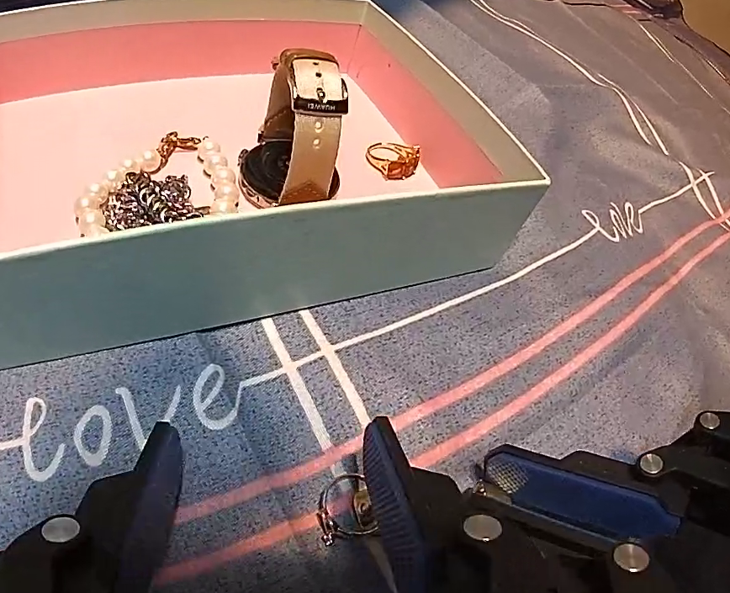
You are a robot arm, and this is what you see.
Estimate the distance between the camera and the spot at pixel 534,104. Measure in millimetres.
279
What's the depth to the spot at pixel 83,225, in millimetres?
156
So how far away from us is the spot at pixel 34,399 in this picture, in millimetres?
119
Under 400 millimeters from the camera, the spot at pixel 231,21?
Yes.
